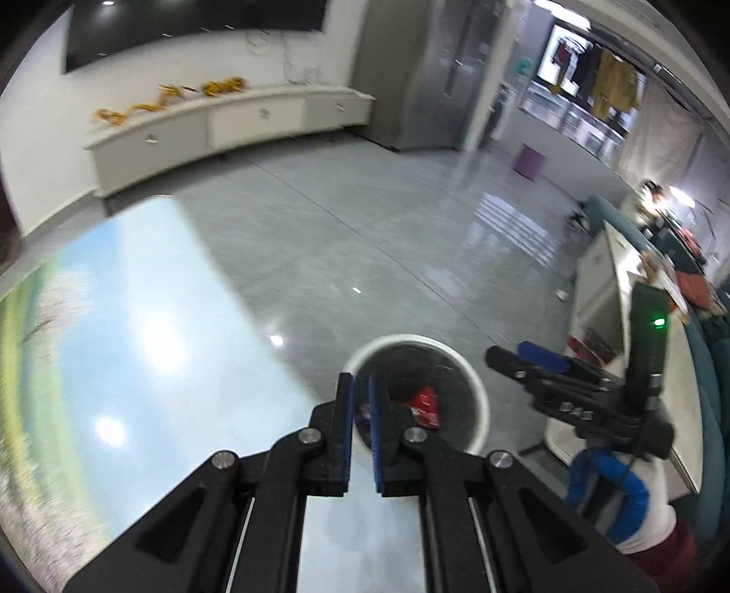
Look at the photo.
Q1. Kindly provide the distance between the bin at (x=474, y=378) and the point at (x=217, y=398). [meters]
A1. 0.422 metres.

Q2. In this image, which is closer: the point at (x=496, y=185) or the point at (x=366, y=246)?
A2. The point at (x=366, y=246).

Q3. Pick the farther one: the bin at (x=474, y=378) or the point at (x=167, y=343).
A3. The bin at (x=474, y=378).

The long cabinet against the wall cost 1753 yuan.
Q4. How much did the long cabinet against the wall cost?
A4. The long cabinet cost 1753 yuan.

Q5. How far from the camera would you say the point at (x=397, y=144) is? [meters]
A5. 1.776 metres.

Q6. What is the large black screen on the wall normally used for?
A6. It is normally used for watching shows and videos.

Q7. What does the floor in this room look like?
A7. Shiny grey tiles

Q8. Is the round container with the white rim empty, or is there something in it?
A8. There is something red in it

